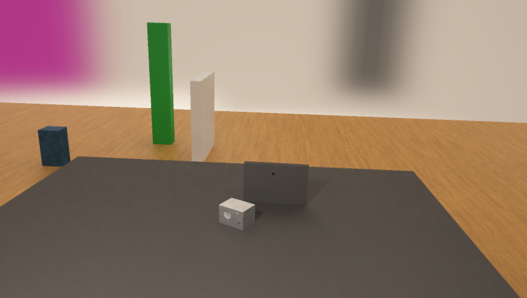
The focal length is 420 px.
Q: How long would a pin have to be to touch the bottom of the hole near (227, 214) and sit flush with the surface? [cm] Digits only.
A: 0.7
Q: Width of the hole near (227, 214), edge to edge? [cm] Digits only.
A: 2.1
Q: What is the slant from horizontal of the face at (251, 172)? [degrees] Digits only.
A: 90
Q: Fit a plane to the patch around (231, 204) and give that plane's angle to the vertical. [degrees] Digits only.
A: 89
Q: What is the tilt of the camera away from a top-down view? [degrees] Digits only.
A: 73
